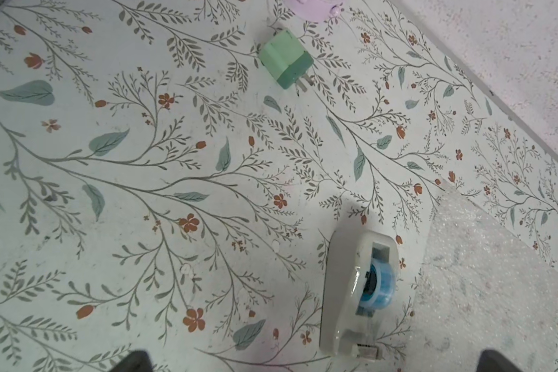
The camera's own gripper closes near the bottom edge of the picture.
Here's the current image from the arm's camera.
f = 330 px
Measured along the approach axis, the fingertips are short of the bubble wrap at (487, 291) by 276 mm.
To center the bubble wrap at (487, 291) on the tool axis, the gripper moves 227 mm right and 244 mm down.
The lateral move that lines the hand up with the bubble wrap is 227 mm right.
